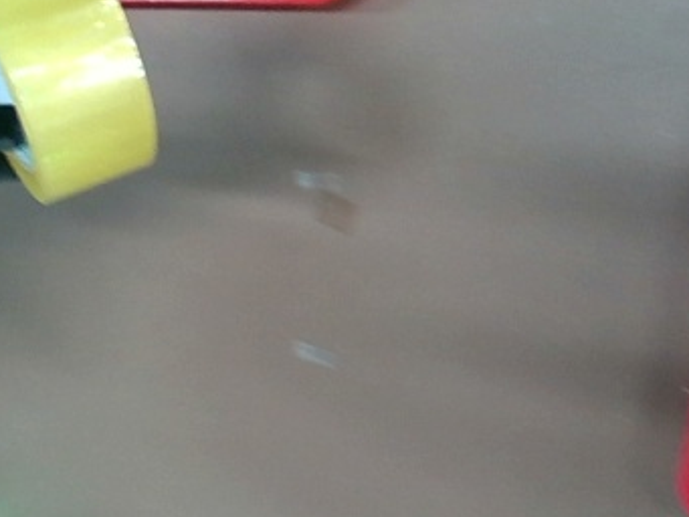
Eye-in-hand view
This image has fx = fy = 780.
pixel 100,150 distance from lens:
15.8 in.
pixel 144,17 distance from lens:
23.5 in.
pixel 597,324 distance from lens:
18.9 in.
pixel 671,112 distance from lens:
17.1 in.
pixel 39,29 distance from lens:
15.0 in.
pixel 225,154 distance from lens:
23.2 in.
